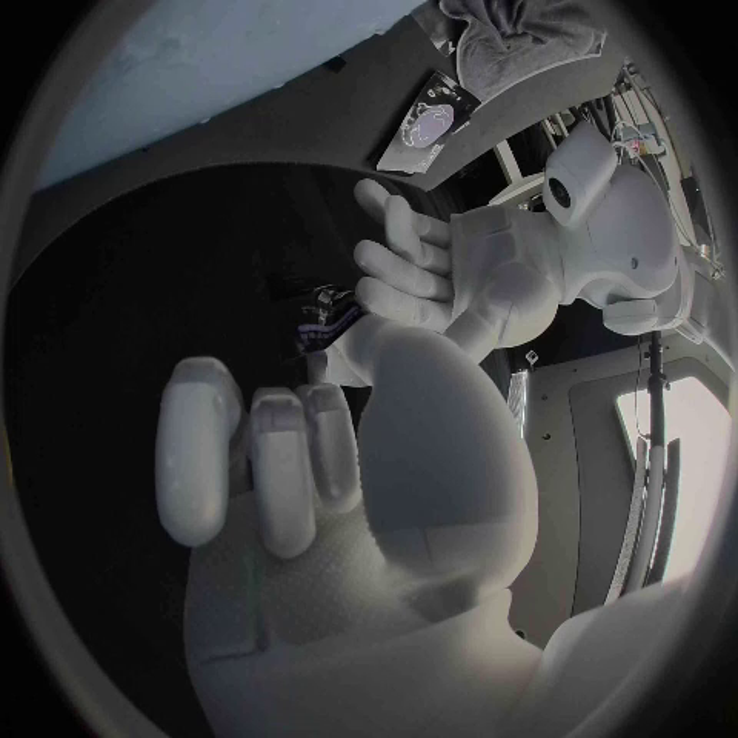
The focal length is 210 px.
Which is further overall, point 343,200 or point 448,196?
point 448,196

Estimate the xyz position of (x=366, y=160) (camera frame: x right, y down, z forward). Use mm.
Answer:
(6, -294, 296)

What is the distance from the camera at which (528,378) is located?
2.195 meters

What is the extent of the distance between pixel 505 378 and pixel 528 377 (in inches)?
17.62

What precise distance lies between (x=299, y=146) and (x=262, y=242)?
359 millimetres

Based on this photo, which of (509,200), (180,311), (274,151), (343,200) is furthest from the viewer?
(509,200)

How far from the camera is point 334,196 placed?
696 mm

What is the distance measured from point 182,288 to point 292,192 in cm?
43.2

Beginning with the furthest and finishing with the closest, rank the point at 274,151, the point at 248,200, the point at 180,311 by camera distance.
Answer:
the point at 248,200 > the point at 180,311 > the point at 274,151

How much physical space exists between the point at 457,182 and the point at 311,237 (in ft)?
7.853

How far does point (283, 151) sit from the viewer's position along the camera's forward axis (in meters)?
0.202

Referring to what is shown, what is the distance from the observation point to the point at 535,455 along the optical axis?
54.80 inches

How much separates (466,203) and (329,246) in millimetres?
2333

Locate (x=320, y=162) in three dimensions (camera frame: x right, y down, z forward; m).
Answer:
(-0.066, -0.255, 0.256)

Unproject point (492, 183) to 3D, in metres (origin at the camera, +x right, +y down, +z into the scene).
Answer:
(1.531, -1.758, 1.798)

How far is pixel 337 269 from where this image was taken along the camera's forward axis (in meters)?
0.669

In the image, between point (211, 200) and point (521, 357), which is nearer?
point (211, 200)

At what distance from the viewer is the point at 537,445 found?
1.455 meters

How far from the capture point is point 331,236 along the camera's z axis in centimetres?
66.7

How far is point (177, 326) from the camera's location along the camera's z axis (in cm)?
35.1

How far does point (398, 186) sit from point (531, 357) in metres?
2.467

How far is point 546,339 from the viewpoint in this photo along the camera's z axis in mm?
2026

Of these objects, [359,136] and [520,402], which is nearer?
[359,136]
